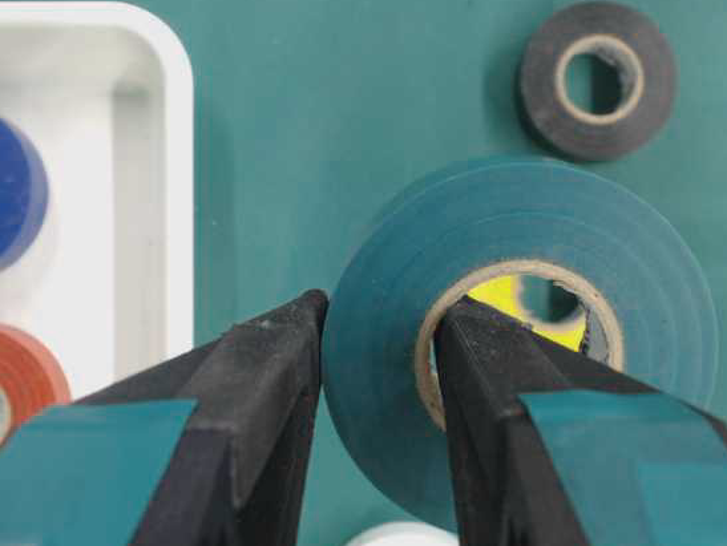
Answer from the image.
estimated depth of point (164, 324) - 34.6 centimetres
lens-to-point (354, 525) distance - 37.9 centimetres
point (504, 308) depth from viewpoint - 36.4 centimetres
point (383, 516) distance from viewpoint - 37.8 centimetres
